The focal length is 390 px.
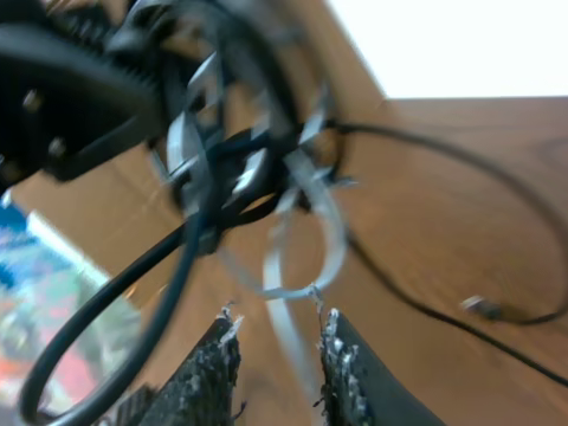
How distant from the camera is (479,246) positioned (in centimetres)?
42.5

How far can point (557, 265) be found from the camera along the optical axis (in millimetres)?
351

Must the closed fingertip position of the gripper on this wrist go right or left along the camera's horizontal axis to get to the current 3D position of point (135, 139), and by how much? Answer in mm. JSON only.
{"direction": "left", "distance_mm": 57}

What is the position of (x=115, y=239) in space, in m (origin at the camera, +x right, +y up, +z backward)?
(-0.402, -0.063, -0.899)

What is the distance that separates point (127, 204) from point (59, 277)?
0.804ft

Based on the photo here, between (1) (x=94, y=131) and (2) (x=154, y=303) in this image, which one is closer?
(1) (x=94, y=131)

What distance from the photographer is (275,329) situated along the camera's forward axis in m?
0.54

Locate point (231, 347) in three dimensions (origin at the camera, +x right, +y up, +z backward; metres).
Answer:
(-0.013, -0.032, -0.091)

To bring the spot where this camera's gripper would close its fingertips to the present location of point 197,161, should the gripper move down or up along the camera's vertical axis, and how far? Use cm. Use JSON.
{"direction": "up", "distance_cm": 5.2}

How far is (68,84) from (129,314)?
0.93m

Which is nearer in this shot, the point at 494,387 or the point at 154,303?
the point at 494,387

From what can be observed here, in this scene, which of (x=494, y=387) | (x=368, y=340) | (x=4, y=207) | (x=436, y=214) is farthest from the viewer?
(x=4, y=207)

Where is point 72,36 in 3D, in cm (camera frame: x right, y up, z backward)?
(-8.8, 7.4, -15.5)

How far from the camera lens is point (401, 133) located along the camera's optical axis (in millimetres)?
762

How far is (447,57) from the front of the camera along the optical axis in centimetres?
67.1

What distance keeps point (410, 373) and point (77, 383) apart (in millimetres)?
942

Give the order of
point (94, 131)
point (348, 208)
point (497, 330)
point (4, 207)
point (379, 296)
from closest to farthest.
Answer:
point (94, 131) < point (497, 330) < point (379, 296) < point (348, 208) < point (4, 207)

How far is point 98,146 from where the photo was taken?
162mm

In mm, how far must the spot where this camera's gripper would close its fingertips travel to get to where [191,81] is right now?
98

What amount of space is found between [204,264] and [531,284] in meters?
0.69

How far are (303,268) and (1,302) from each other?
0.76m

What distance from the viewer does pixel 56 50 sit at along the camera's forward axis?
0.462 feet

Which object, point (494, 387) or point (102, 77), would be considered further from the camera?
point (494, 387)

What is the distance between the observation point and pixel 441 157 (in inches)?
23.85

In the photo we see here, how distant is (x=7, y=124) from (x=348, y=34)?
2.844ft

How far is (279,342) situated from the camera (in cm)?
51.1

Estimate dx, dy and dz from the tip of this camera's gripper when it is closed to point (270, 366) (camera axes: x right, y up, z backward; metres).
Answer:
(-0.014, -0.161, -0.394)
